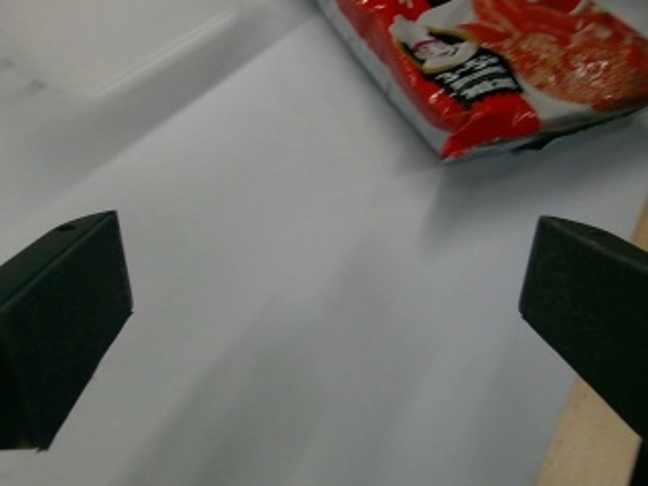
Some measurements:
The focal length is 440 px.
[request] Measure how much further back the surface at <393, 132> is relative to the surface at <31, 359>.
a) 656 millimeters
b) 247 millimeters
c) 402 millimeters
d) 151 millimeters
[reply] d)
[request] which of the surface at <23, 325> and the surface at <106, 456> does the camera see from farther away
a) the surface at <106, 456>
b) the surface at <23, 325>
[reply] a)
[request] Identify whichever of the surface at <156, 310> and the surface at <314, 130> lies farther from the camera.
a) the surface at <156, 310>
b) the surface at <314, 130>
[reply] b)
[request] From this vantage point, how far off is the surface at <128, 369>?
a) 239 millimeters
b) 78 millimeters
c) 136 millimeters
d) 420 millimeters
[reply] c)
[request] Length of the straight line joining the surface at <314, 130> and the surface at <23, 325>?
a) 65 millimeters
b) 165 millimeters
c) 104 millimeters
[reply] b)
